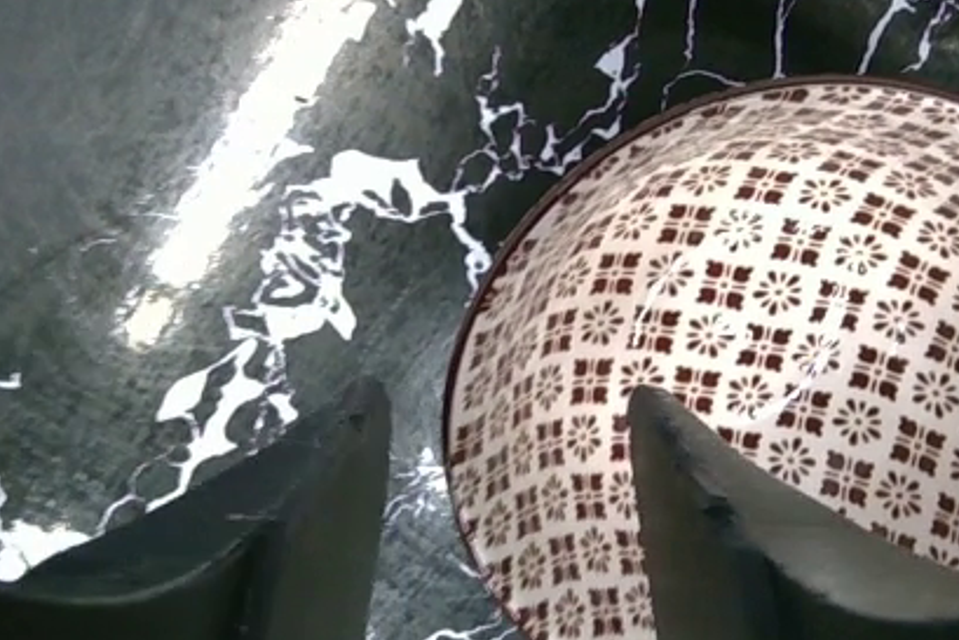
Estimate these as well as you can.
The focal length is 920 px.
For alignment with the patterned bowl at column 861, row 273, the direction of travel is right.
